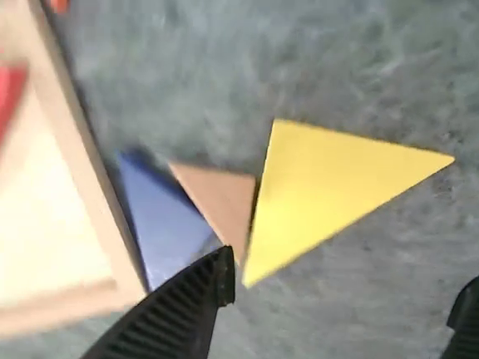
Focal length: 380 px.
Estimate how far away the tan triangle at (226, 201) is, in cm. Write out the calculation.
Physical size ≈ 2.6 cm
Edges: (205, 216), (256, 180)
Size in pixels = √((256 - 205)² + (216 - 180)²) = 62 px
Distance = focal length × physical size / size in pixels = 380 × 2.6 / 62 = 15.9 cm
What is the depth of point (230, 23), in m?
0.136
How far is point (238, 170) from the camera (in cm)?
15.5
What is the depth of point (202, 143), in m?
0.152
